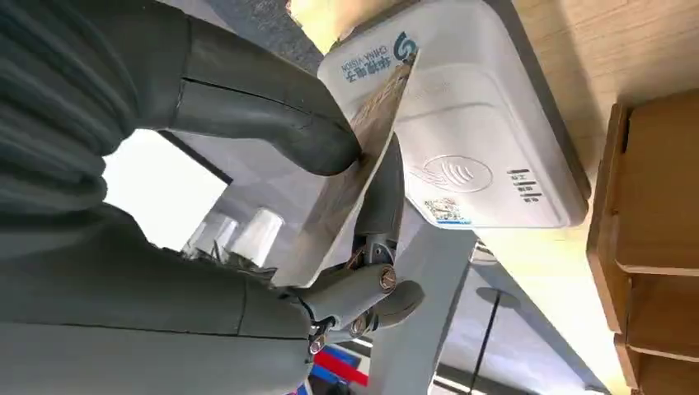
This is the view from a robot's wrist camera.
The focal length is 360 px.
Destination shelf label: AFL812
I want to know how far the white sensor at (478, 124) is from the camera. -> 13.6 cm.
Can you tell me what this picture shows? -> Dark robotic fingers hold a thin card against a white card-reader device on a light wooden surface, with a brown shelf-like object to the right and a blurry room in the background.
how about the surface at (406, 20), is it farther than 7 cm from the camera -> Yes.
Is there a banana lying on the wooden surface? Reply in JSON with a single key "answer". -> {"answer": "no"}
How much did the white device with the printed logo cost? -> The photo can't tell me its price.
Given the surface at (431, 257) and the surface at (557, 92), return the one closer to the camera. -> The surface at (557, 92).
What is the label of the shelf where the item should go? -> Shelf AFL812
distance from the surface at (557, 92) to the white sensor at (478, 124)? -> 3.7 cm.
